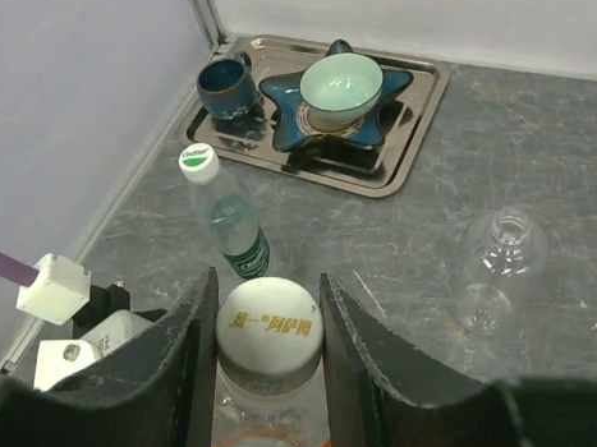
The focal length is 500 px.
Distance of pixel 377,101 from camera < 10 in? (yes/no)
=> no
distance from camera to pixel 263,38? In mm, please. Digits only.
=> 849
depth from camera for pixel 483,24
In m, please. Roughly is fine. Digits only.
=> 0.71
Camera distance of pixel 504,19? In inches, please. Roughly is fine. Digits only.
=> 27
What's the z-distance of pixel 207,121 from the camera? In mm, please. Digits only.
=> 773
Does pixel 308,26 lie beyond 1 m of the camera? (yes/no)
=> no
